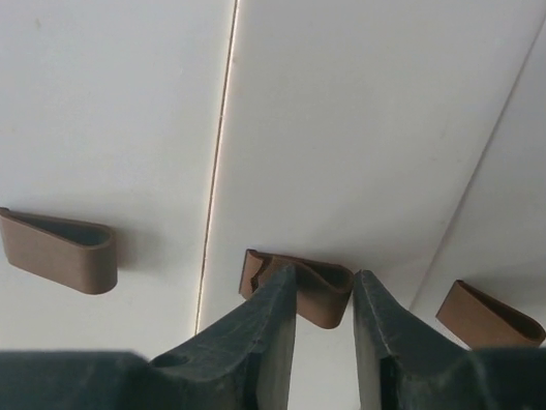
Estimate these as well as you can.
Operator: Quick one: the surface at (x=86, y=282) nearer the lens than the surface at (x=87, y=23)? Reply YES or NO.
Robot: NO.
Operator: Let me check the distance from the surface at (x=86, y=282) to the surface at (x=87, y=23). In m, please.
Robot: 0.074m.
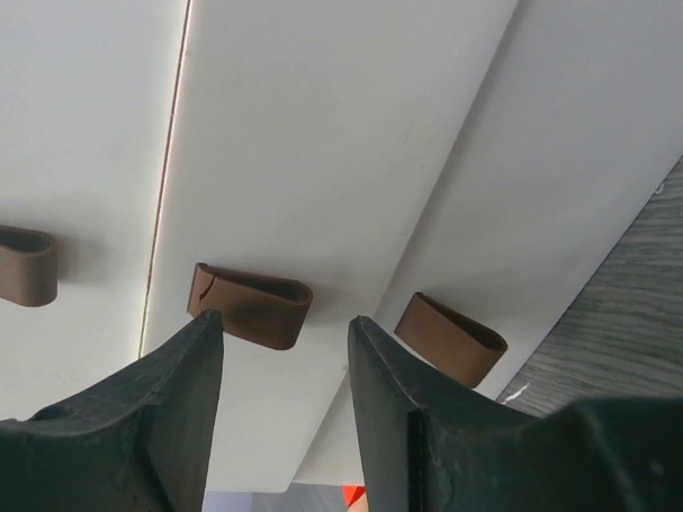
Operator: Quick one: the surface at (x=168, y=158) nearer the lens than the surface at (x=545, y=206)? Reply YES or NO.
Robot: YES.
Operator: Let me check the distance from the surface at (x=73, y=17) to the surface at (x=522, y=158). In m, please.
Robot: 0.121m.
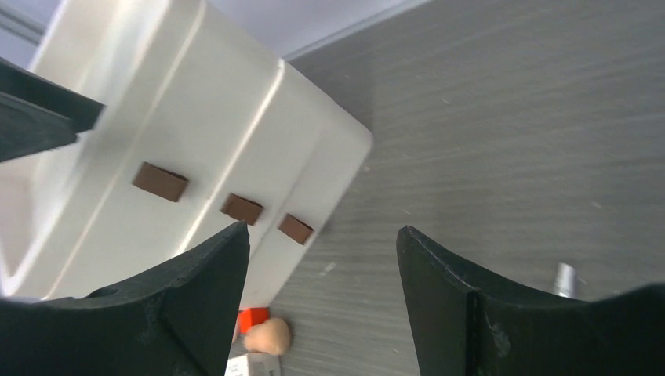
Operator: Quick one: the surface at (x=150, y=314) nearer the lens than the surface at (x=50, y=259)? Reply YES or NO.
Robot: YES.
Operator: Let me check the distance from the surface at (x=283, y=83) to the surface at (x=325, y=234). In m, please.
Robot: 0.191m.
